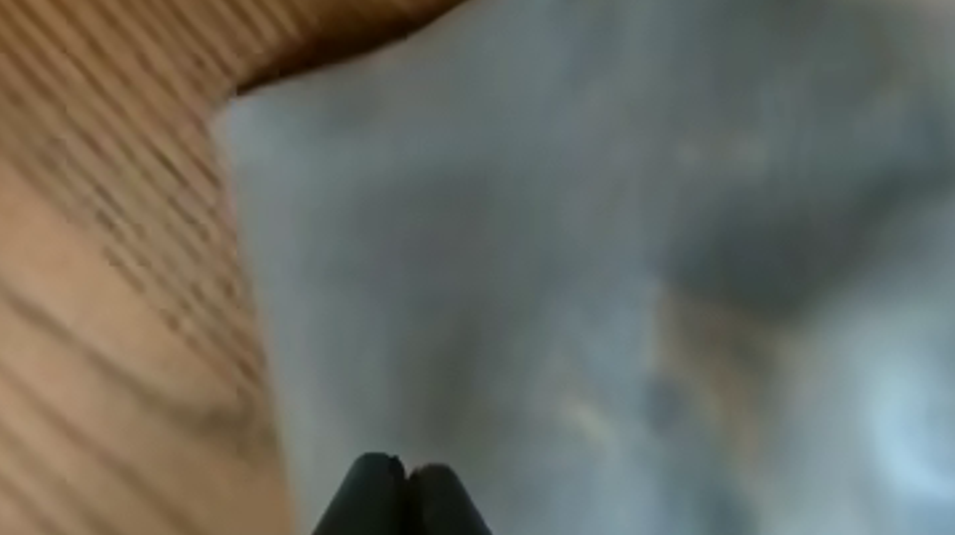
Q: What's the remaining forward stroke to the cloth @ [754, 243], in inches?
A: About 1.1 in.
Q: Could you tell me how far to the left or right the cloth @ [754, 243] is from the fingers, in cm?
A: Right 4.6 cm.
